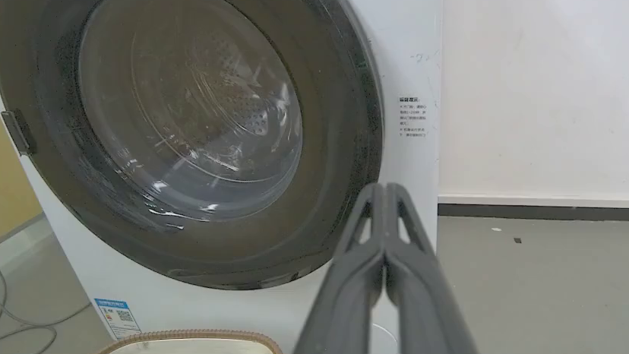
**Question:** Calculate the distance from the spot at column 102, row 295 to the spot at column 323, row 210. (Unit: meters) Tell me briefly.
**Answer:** Just about 0.496 metres.

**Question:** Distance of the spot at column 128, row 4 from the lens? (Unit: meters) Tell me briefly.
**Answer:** Roughly 0.462 metres from the viewpoint.

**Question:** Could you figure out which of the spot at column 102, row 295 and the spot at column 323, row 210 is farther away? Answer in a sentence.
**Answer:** The spot at column 102, row 295 is the more distant one.

